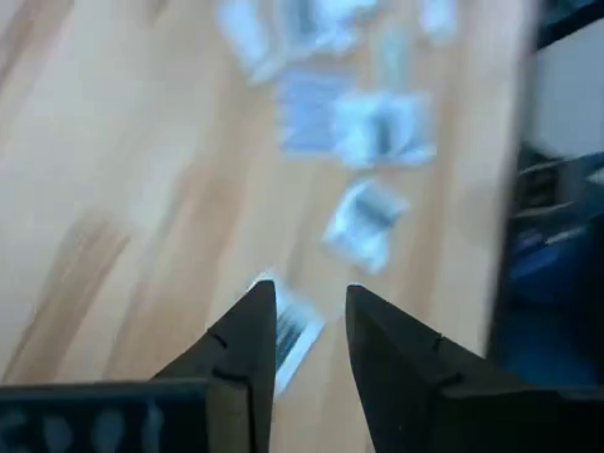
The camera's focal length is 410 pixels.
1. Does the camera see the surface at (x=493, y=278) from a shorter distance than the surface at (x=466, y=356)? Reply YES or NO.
NO
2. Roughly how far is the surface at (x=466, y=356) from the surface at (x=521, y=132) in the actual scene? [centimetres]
38.8 cm
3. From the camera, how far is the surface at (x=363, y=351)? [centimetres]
9.1 cm
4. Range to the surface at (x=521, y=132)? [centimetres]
39.5 cm
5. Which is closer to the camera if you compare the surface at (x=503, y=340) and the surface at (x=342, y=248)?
The surface at (x=342, y=248)
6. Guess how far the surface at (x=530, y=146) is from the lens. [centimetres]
39.9 cm
